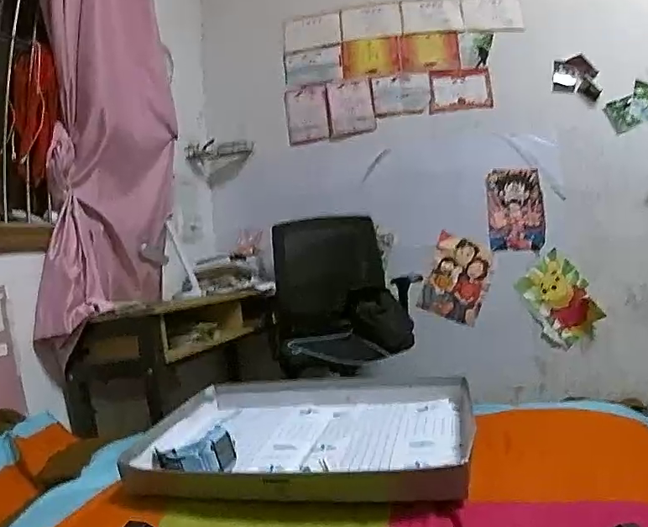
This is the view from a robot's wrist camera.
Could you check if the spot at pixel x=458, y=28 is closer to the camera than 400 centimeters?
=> Yes
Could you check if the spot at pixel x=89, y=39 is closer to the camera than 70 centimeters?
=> No
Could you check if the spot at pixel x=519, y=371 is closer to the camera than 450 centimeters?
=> Yes
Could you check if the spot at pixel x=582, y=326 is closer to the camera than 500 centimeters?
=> Yes
